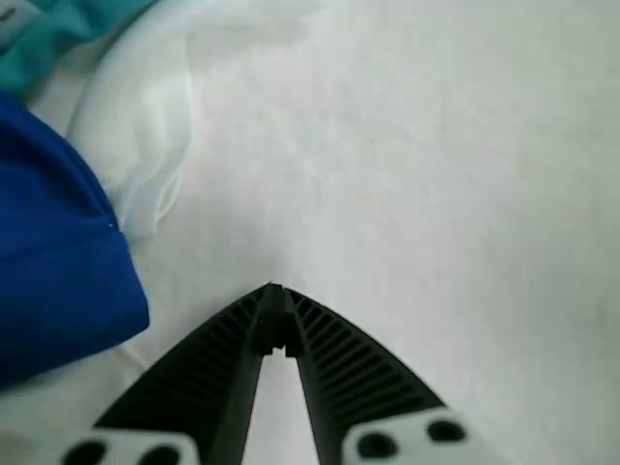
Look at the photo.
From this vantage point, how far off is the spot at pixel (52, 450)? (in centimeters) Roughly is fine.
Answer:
About 7cm.
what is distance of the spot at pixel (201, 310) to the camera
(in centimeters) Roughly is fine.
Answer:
About 15cm.
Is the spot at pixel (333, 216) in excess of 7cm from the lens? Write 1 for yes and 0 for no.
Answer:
1
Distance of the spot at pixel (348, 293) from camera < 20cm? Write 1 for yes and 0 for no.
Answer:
1
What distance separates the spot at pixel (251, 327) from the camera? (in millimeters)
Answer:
About 109mm.
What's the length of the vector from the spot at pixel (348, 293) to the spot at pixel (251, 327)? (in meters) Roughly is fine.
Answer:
About 0.05m.
